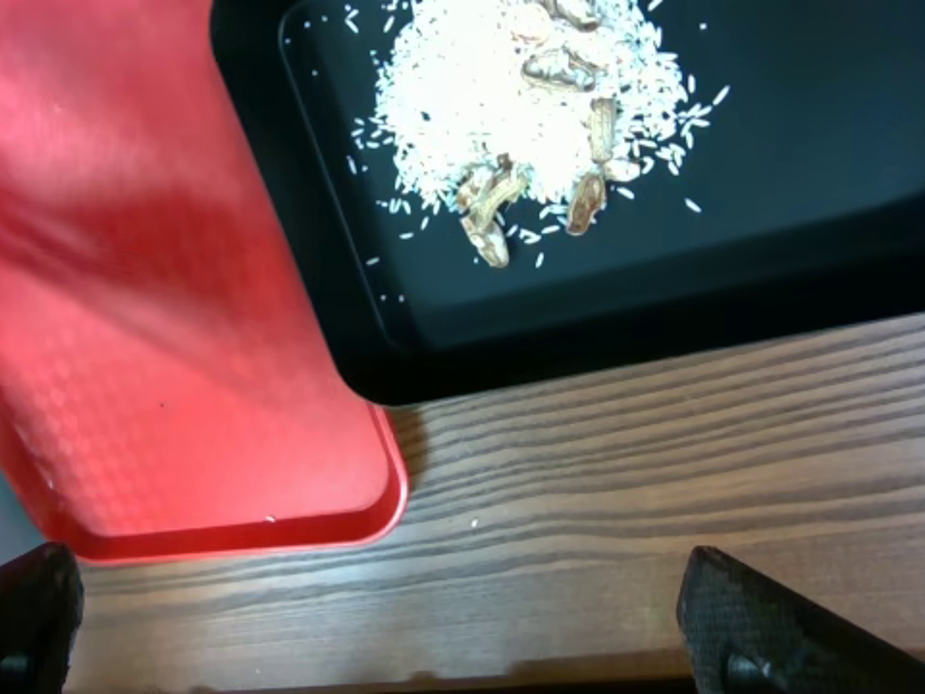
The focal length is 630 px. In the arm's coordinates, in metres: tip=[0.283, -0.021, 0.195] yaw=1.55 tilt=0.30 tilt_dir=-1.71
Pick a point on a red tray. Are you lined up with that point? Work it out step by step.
Red tray: pixel (20, 124)
Spot straight below the gripper: (520, 256)
Gap right in the image ~ -0.270 m
Gap up in the image ~ 0.050 m
Image right, in the arm's axes = (cos(yaw), sin(yaw)) = (cos(1.55), sin(1.55)) = (0.021, 1.000)
Image up, in the arm's axes = (-sin(yaw), cos(yaw)) = (-1.000, 0.021)
Move = gap right * image right + gap up * image up = -0.270 * (0.021, 1.000) + 0.050 * (-1.000, 0.021) = (-0.056, -0.269) m
Target = tip + move = (0.283, -0.021) + (-0.056, -0.269) = (0.227, -0.290) m
Distance to move = sqrt((-0.056)**2 + (-0.269)**2) = 0.275 m
Lined up (within 0.02 m)? 0.275 >= 0.02, so no
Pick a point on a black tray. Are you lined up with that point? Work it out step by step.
Black tray: pixel (841, 170)
Spot straight below the gripper: (520, 256)
Gap right in the image ~ 0.112 m
Gap up in the image ~ 0.041 m
Image right, in the arm's axes = (cos(yaw), sin(yaw)) = (cos(1.55), sin(1.55)) = (0.021, 1.000)
Image up, in the arm's axes = (-sin(yaw), cos(yaw)) = (-1.000, 0.021)
Move = gap right * image right + gap up * image up = 0.112 * (0.021, 1.000) + 0.041 * (-1.000, 0.021) = (-0.039, 0.113) m
Target = tip + move = (0.283, -0.021) + (-0.039, 0.113) = (0.244, 0.092) m
Distance to move = sqrt((-0.039)**2 + 0.113**2) = 0.120 m
Lined up (within 0.02 m)? 0.120 >= 0.02, so no
